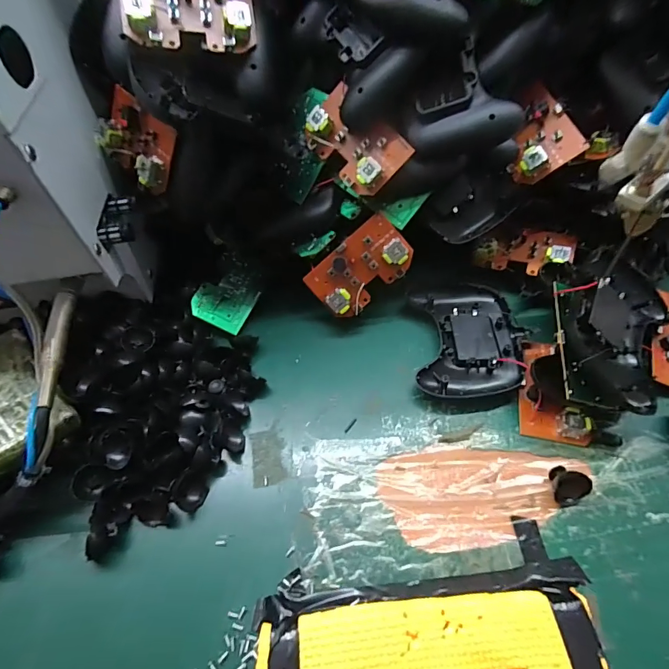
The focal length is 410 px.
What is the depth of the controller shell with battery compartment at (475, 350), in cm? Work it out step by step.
Edges: (416, 373), (524, 372)
Physical span ≈ 9.6 cm
Span in the image = √((524 - 416)² + (373 - 372)²) = 108 px
Depth = focal length · physical span / span in the image = 410 · 9.6 / 108 = 36.4 cm
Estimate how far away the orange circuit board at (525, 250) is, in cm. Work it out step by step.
Edges: (477, 246), (574, 259)
Physical span ≈ 9.4 cm
Span in the image = √((574 - 477)² + (259 - 246)²) = 98 px
Depth = focal length · physical span / span in the image = 410 · 9.4 / 98 = 39.3 cm
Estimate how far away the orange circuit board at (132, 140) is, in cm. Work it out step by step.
Edges: (116, 84), (159, 195)
Physical span ≈ 9.6 cm
Span in the image = √((159 - 116)² + (195 - 84)²) = 119 px
Depth = focal length · physical span / span in the image = 410 · 9.6 / 119 = 33.1 cm
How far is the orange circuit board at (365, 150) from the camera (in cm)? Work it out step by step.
Edges: (323, 103), (397, 172)
Physical span ≈ 8.5 cm
Span in the image = √((397 - 323)² + (172 - 103)²) = 101 px
Depth = focal length · physical span / span in the image = 410 · 8.5 / 101 = 34.5 cm
